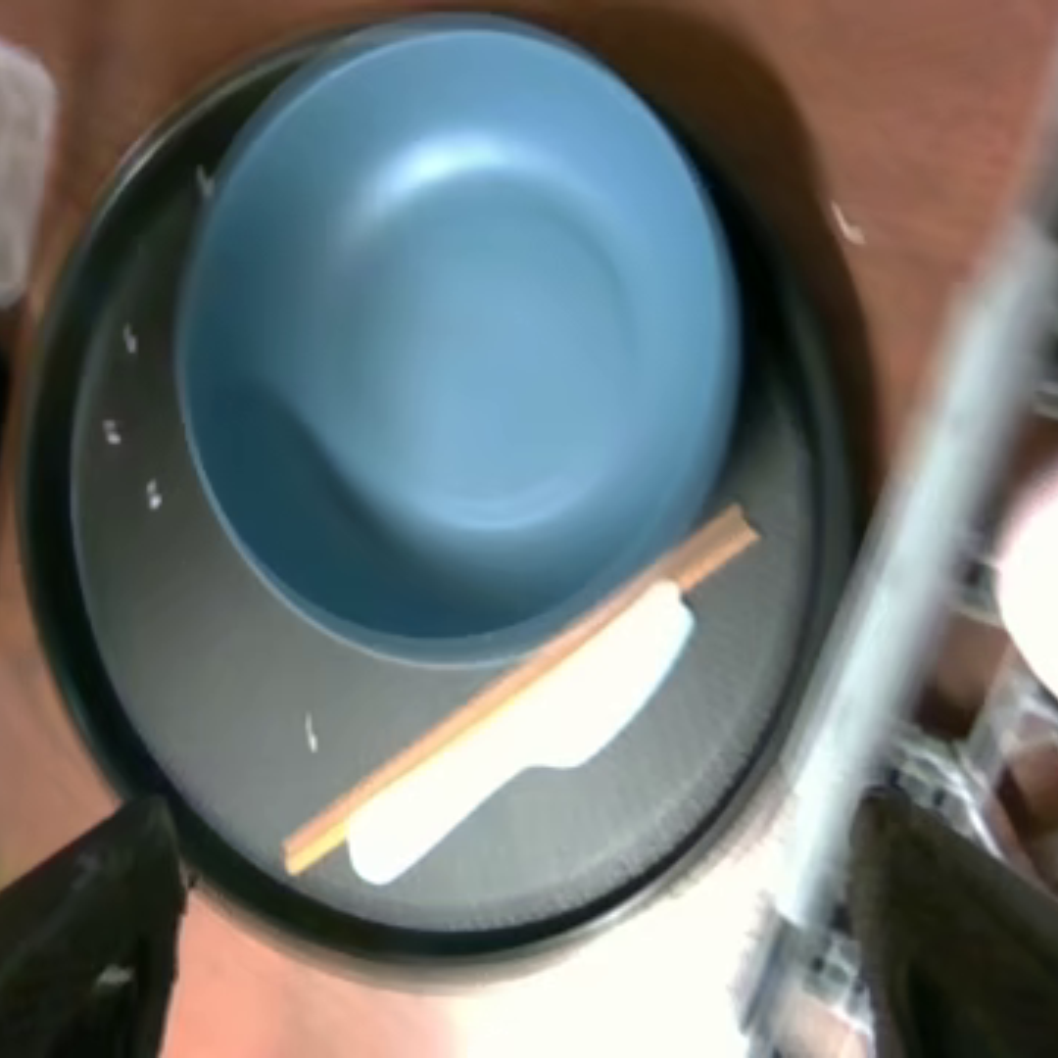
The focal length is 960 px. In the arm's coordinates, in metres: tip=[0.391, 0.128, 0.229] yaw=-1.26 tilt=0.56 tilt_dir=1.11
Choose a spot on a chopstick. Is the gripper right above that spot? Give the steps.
Chopstick: pixel (721, 542)
Going straight down, the gripper lands at: (802, 607)
Offset right in the image ≈ -0.029 m
Offset up in the image ≈ 0.019 m
Image right, in the arm's axes = (cos(yaw), sin(yaw)) = (cos(-1.26), sin(-1.26)) = (0.306, -0.952)
Image up, in the arm's axes = (-sin(yaw), cos(yaw)) = (0.952, 0.306)
Move = offset right * image right + offset up * image up = -0.029 * (0.306, -0.952) + 0.019 * (0.952, 0.306) = (0.009, 0.033) m
Target = tip + move = (0.391, 0.128) + (0.009, 0.033) = (0.400, 0.161) m
Distance to move = sqrt(0.009^2 + 0.033^2) = 0.034 m
Lined up (within 0.02 m)? 0.034 >= 0.02, so no
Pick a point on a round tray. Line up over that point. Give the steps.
Round tray: pixel (236, 715)
Going straight down, the gripper lands at: (802, 607)
Offset right in the image ≈ -0.237 m
Offset up in the image ≈ -0.064 m
Image right, in the arm's axes = (cos(yaw), sin(yaw)) = (cos(-1.26), sin(-1.26)) = (0.306, -0.952)
Image up, in the arm's axes = (-sin(yaw), cos(yaw)) = (0.952, 0.306)
Move = offset right * image right + offset up * image up = -0.237 * (0.306, -0.952) + (-0.064) * (0.952, 0.306) = (-0.133, 0.206) m
Target = tip + move = (0.391, 0.128) + (-0.133, 0.206) = (0.258, 0.334) m
Distance to move = sqrt((-0.133)^2 + 0.206^2) = 0.245 m
Lined up to begin with (within 0.02 m)? 0.245 >= 0.02, so no
